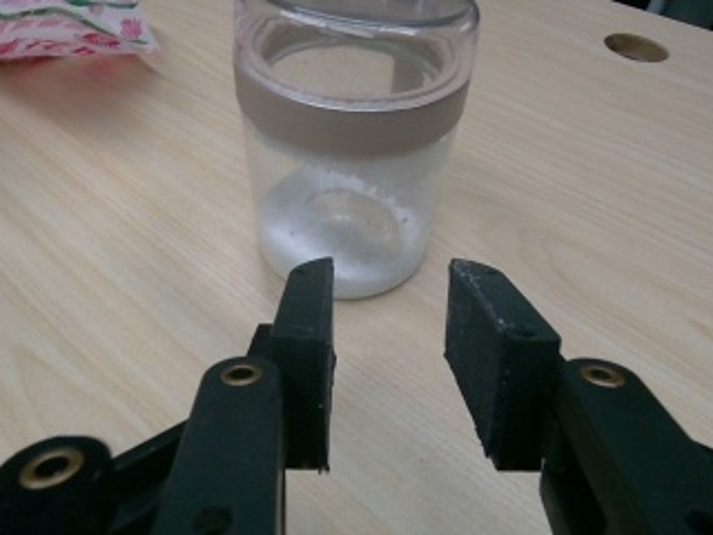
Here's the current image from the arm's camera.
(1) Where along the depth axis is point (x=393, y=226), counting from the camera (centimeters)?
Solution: 18.3 centimeters.
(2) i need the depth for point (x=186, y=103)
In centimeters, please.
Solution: 29.5 centimeters.
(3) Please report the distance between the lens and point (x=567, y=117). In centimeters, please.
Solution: 31.3 centimeters.
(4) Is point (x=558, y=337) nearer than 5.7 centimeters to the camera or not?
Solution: No.
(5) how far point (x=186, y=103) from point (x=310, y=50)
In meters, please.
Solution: 0.181 meters.
